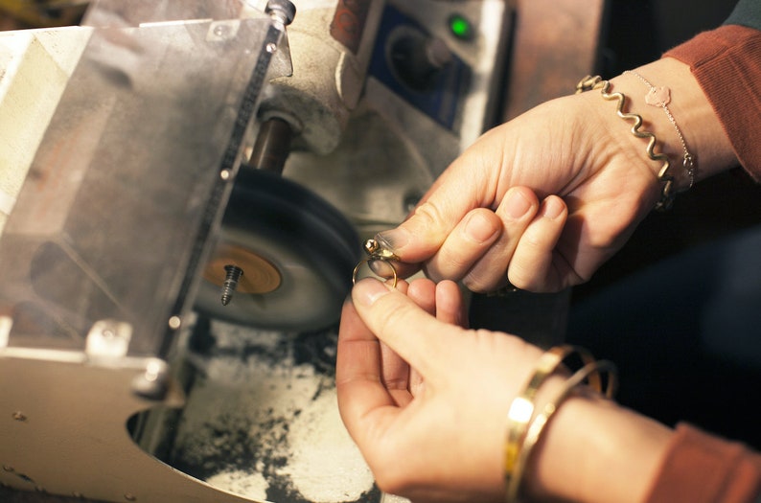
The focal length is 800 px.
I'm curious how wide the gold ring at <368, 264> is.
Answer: 19 mm
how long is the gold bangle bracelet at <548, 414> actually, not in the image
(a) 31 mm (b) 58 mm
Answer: b
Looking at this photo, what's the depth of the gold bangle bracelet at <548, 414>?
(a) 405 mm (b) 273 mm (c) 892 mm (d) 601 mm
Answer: b
